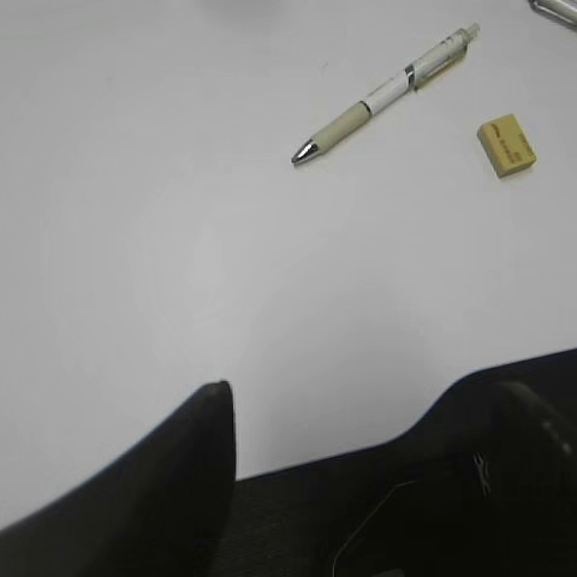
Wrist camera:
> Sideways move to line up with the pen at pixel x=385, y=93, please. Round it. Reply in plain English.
The arm's lateral step to align the jaws with the pen at pixel x=385, y=93 is 2cm to the right.
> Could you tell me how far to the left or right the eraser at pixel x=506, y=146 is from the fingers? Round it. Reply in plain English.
To be in line with the eraser at pixel x=506, y=146, the fingertips should slide 9cm to the right.
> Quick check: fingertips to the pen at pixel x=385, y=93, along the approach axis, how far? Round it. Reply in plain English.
The remaining forward travel before the fingers are even with the pen at pixel x=385, y=93 is 26cm.
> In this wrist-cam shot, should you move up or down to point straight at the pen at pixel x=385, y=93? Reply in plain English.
In the camera picture, the jaws need to travel toward the pen at pixel x=385, y=93 by going up.
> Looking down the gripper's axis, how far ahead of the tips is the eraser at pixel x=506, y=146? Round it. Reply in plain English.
For the fingertips to be even with the eraser at pixel x=506, y=146, the arm must advance 24cm.
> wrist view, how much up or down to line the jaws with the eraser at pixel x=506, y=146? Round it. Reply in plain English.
In the wrist camera image, the vertical offset of the eraser at pixel x=506, y=146 from the gripper's pointing line is 2cm up.
